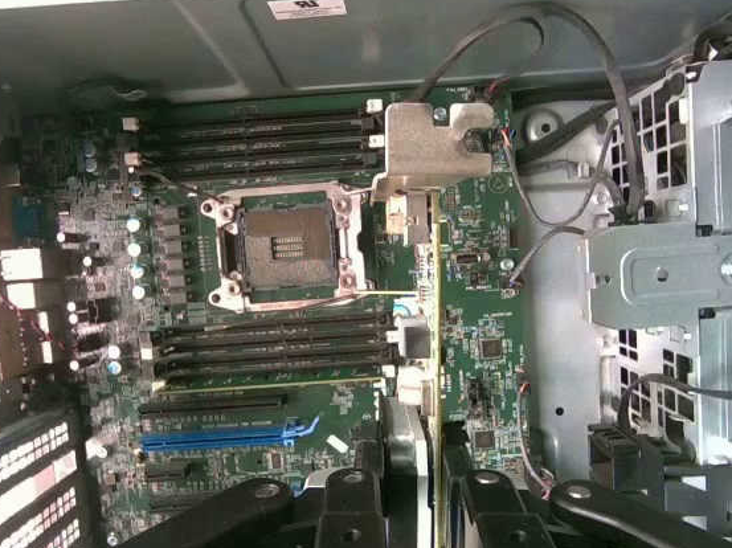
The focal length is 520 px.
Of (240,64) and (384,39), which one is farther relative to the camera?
(240,64)

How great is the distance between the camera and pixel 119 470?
0.34 m

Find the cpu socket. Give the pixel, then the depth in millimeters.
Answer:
(283, 245), 322 millimeters

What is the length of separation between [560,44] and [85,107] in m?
0.27

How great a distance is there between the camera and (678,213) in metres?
0.25

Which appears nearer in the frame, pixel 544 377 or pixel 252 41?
pixel 252 41

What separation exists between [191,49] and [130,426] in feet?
0.76

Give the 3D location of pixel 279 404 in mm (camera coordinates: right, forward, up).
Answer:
(-53, 319, -80)

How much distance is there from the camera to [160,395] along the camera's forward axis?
1.084 ft

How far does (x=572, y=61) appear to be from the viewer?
0.29 metres

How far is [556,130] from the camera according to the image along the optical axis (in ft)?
1.08

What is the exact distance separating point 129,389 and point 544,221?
0.28 meters

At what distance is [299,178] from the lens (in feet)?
1.06

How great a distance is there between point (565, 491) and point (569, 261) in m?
0.26

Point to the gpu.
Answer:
[412,356]

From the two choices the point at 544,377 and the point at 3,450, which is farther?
the point at 544,377

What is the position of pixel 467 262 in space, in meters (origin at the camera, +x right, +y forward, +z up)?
(0.061, 0.309, 0.007)

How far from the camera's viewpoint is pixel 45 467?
29.8cm

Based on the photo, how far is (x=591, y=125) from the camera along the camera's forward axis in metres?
0.33

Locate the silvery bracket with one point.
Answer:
[428, 147]
